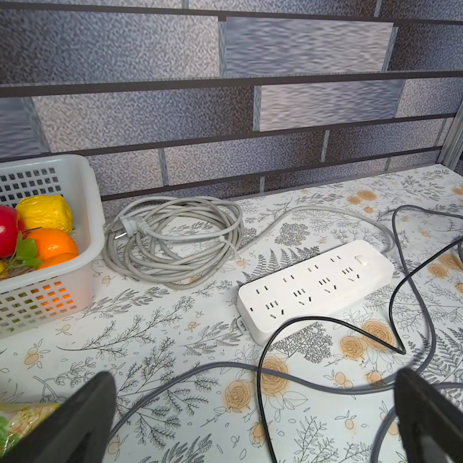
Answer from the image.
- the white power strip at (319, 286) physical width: 8 centimetres
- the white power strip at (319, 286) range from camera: 38 centimetres
